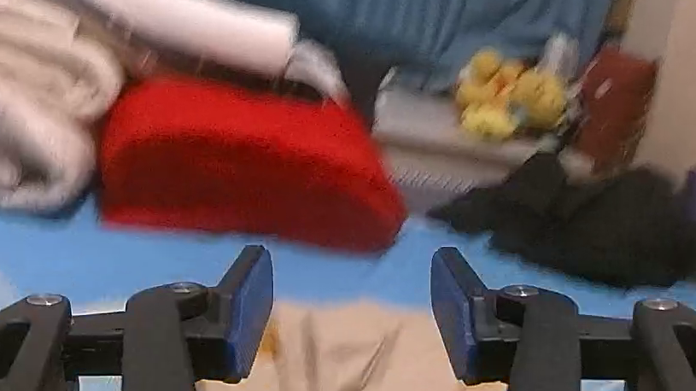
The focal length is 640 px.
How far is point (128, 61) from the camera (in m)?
1.145
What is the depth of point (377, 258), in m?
1.214
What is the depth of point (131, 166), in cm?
107.1
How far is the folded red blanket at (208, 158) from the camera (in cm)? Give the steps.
Real span ≈ 55.6 cm
Edges: (97, 145), (393, 180)
Span in the image = √((393 - 97)² + (180 - 145)²) = 298 px
Distance = focal length · real span / span in the image = 640 · 55.6 / 298 = 119.4 cm
